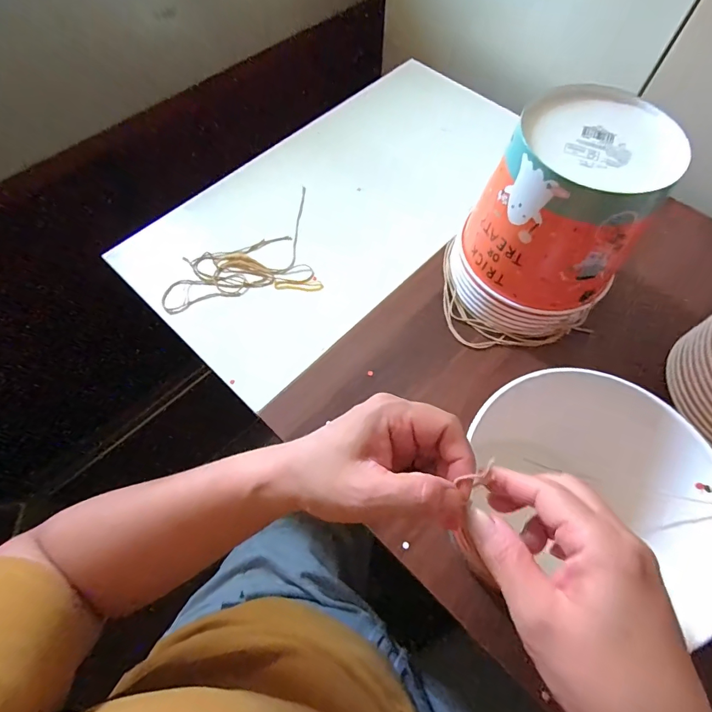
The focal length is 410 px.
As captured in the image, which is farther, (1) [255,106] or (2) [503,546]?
(1) [255,106]

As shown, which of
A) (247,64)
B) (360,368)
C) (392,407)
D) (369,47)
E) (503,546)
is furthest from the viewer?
(369,47)

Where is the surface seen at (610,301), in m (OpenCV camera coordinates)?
(0.279, -0.059, 0.451)

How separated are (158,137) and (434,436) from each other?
74.8 cm

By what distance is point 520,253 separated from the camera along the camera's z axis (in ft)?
1.209

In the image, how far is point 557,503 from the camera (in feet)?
0.658

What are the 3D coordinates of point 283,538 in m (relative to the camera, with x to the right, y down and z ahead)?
(-0.095, 0.241, 0.541)

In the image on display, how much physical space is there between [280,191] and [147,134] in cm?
30.0

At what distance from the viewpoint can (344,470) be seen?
216 mm

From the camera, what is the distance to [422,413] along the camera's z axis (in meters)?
0.228

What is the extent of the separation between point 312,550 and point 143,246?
0.427 m

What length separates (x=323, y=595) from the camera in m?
0.483

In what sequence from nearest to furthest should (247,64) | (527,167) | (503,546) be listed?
(503,546)
(527,167)
(247,64)

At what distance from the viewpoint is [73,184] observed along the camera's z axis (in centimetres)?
58.5

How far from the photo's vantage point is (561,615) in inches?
6.82

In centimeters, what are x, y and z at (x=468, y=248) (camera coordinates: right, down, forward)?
(11.7, -11.2, 42.9)

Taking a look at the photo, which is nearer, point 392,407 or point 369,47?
point 392,407

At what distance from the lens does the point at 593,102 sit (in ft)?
1.169

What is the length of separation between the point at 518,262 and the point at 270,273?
26.8cm

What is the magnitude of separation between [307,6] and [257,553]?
980mm

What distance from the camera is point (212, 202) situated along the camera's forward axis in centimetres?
54.3

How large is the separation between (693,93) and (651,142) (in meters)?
0.244

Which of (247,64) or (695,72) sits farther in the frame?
(247,64)
